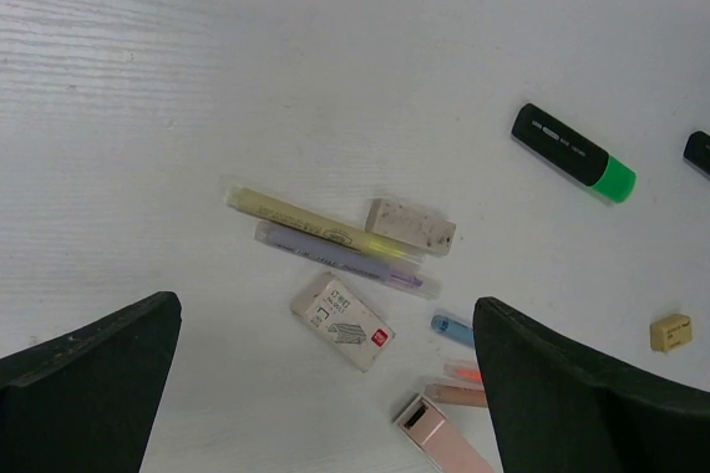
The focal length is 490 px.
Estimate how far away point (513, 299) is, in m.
0.332
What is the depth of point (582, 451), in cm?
8.3
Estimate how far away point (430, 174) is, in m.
0.297
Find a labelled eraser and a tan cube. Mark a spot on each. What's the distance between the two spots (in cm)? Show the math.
Labelled eraser: at (419, 228), depth ≈ 28.6 cm
Tan cube: at (672, 331), depth ≈ 38.4 cm
Difference across the image ≈ 23.2 cm
Depth difference = 38.4 - 28.6 = 9.8 cm
Total distance = √(difference across the image² + depth difference²) = √(23.2² + 9.8²) = 25.2 cm
